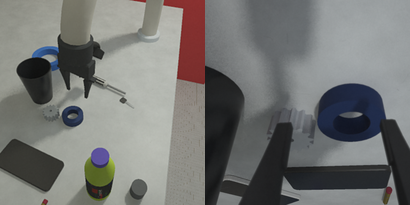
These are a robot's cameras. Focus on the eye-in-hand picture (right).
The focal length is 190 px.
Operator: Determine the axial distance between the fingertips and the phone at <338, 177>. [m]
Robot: About 0.049 metres along the axis.
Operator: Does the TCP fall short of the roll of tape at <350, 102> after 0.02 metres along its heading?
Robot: Yep
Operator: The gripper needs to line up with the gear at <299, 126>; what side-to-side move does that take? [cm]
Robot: 3.1 centimetres to the left, roughly.
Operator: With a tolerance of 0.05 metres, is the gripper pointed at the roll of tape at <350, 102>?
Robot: Yep
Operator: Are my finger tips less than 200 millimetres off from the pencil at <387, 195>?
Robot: Nope
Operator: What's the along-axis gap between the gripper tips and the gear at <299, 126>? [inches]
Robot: About 1.4 inches along the axis.
